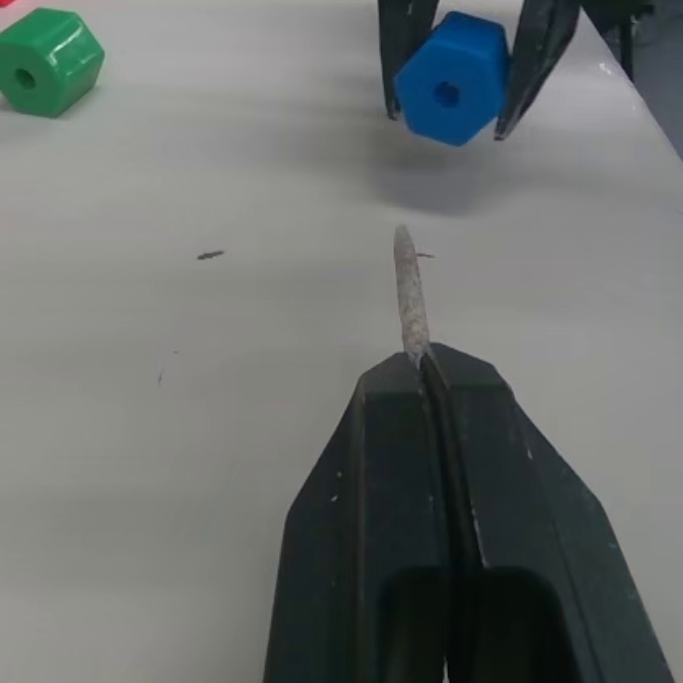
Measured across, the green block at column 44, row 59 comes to 3.8 centimeters.
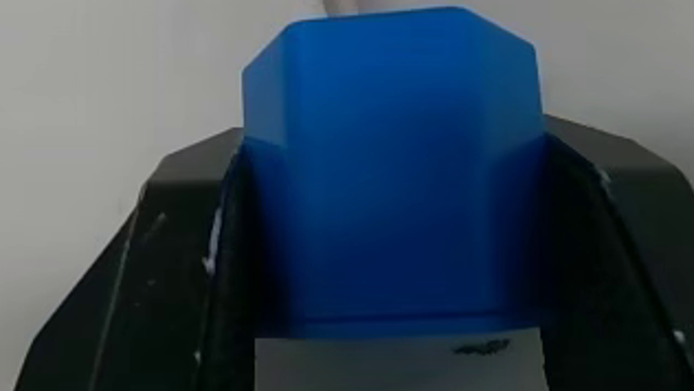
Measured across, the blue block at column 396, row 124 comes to 2.7 centimeters.
